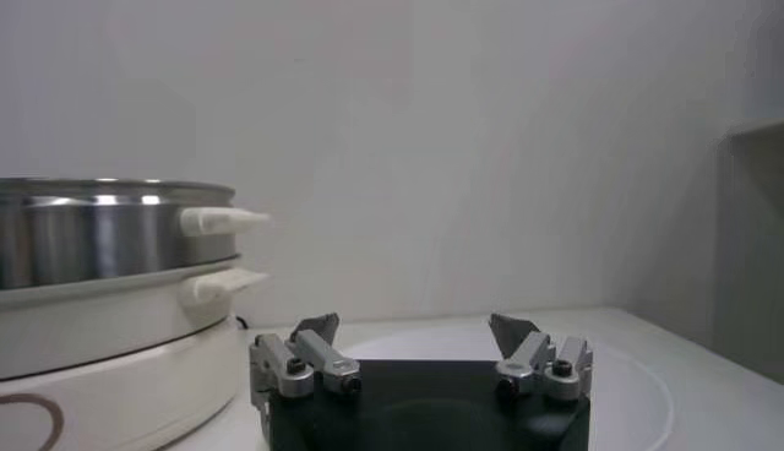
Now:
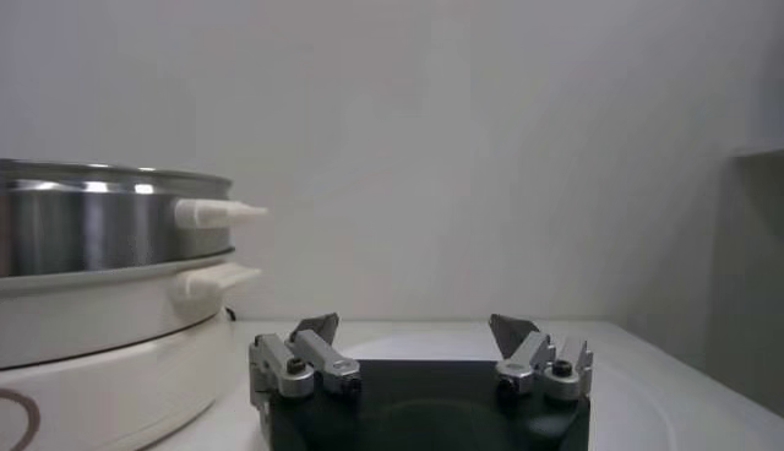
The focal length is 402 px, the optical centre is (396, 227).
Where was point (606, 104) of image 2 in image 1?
[599, 94]
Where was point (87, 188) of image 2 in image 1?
[97, 201]
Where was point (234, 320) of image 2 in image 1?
[246, 328]
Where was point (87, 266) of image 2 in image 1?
[100, 275]
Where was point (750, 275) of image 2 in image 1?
[753, 255]
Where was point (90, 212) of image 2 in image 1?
[100, 224]
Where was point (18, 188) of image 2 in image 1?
[33, 204]
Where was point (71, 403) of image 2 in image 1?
[92, 406]
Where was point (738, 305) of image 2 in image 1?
[743, 286]
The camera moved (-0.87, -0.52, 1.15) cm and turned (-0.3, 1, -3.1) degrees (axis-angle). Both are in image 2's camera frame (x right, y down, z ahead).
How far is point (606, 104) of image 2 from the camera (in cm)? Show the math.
Same point in image 1: (599, 94)
Lens distortion: small
Corrected for the turn = (599, 94) rotated by (0.3, -1, 3.1) degrees = (597, 104)
Shift in x = 597 - 606 = -9 px, too small to triangulate
Depth ≈ 66.5 cm
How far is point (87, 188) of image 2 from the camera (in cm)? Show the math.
Same point in image 1: (97, 201)
Lens distortion: small
Corrected for the turn = (97, 201) rotated by (0.3, -1, 3.1) degrees = (88, 182)
Shift in y = 182 - 188 = -6 px, too small to triangulate
Depth ≈ 27.1 cm
